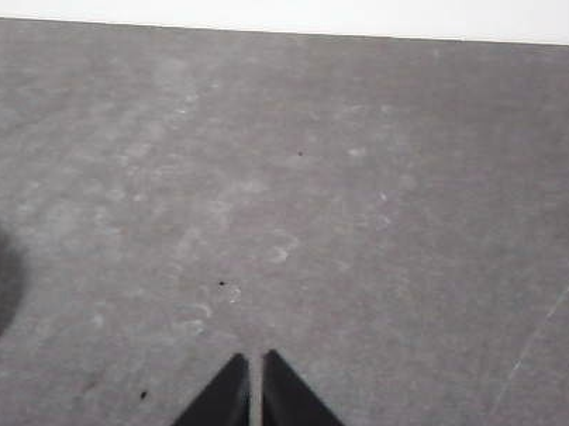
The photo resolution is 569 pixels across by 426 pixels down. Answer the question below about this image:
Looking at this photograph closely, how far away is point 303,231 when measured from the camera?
0.38 metres

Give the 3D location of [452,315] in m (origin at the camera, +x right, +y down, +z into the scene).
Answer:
(0.082, 0.051, 0.317)

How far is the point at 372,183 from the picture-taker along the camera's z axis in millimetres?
429

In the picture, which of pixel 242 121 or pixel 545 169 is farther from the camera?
pixel 242 121

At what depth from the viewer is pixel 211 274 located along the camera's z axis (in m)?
0.34

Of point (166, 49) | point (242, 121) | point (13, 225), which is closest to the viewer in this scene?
point (13, 225)

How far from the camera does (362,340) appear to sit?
0.30 m

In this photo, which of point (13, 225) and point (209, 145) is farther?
point (209, 145)

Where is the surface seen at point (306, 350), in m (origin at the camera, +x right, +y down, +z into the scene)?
(0.010, 0.064, 0.295)

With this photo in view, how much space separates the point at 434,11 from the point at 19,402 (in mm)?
575

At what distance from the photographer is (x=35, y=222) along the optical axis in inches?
15.09

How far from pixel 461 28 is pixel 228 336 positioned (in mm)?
507

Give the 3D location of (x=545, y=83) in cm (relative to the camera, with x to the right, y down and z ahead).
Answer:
(23.2, -11.5, 58.2)

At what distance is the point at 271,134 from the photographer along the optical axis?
49.4 centimetres

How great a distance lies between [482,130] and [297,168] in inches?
6.13

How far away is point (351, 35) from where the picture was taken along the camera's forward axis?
2.319ft

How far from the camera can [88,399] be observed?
0.27 meters

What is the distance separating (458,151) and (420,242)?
0.411ft

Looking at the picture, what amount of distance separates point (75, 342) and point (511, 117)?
1.264 feet

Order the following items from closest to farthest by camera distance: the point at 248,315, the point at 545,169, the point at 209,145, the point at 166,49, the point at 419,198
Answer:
1. the point at 248,315
2. the point at 419,198
3. the point at 545,169
4. the point at 209,145
5. the point at 166,49

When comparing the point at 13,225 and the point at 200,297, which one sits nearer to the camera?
the point at 200,297

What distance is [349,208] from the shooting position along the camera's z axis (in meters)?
0.40

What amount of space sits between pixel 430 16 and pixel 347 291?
448 mm
